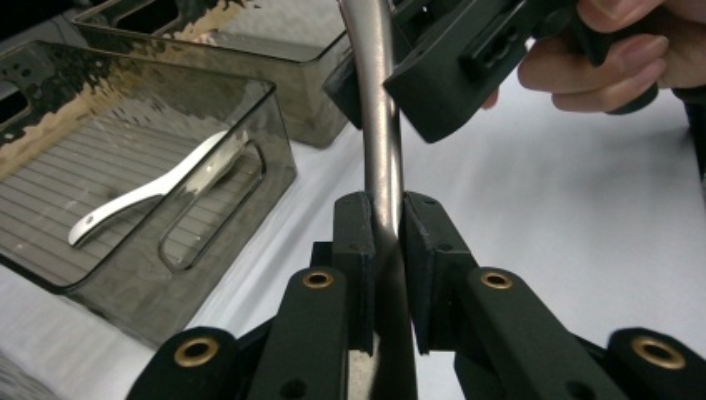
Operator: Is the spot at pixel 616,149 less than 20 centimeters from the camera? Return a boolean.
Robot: False
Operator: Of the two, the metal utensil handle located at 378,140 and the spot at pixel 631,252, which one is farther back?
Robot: I think the spot at pixel 631,252.
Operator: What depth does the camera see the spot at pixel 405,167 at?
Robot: About 27.4 centimeters from the camera.
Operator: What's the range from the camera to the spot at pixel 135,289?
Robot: It's roughly 16.7 centimeters from the lens.
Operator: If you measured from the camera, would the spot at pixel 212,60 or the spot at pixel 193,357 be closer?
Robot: The spot at pixel 193,357 sits closer.
